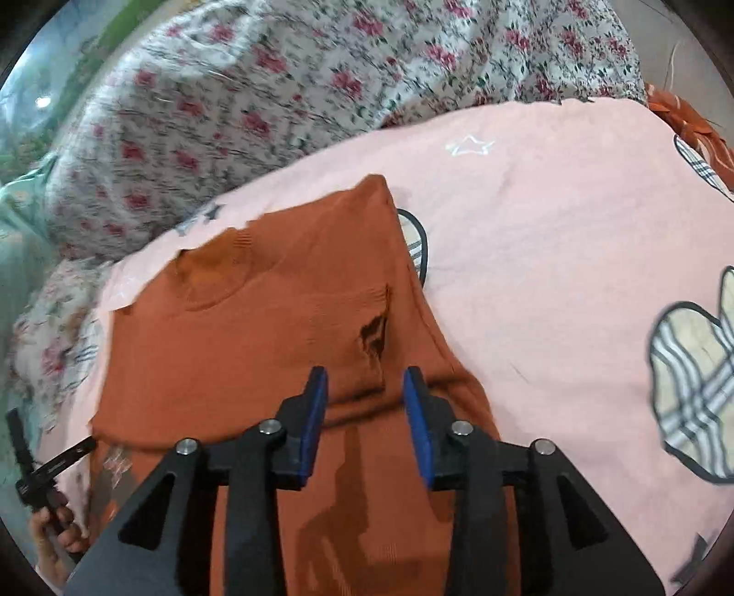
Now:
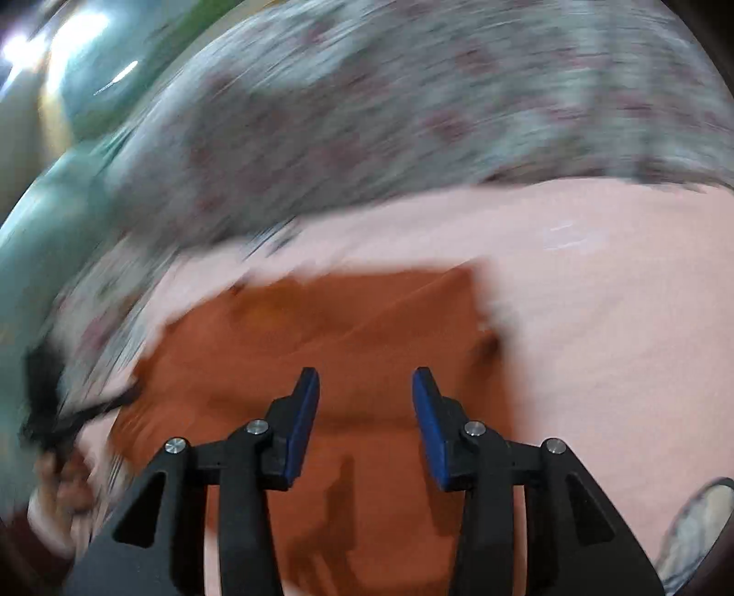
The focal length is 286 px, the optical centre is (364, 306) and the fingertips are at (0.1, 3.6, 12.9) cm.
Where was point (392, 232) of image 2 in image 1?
[309, 178]
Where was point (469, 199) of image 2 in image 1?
[374, 139]
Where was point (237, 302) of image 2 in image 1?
[183, 261]
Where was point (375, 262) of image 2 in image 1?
[299, 201]
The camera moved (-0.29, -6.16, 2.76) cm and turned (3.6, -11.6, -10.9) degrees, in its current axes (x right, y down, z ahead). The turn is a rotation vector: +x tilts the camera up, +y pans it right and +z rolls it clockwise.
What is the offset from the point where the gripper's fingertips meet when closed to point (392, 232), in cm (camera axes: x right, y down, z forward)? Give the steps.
Match in image 1: (309, 178)
Lens distortion: too large to triangulate
Depth: about 31.9 cm
Right of the camera: about 3.2 cm
Down from the camera: about -8.5 cm
Offset = (right, down, depth) - fingertips = (3.2, -8.5, 31.9) - (0.1, 3.6, 12.9) = (3.1, -12.1, 19.0) cm
Would the fingertips close on that exact spot? no
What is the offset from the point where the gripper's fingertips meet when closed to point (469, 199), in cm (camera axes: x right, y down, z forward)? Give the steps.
Match in image 1: (374, 139)
Lens distortion: too large to triangulate
Depth: about 30.4 cm
Right of the camera: about 12.3 cm
Down from the camera: about -12.7 cm
Offset = (right, down, depth) - fingertips = (12.3, -12.7, 30.4) - (0.1, 3.6, 12.9) = (12.2, -16.3, 17.5) cm
Would the fingertips close on that exact spot? no
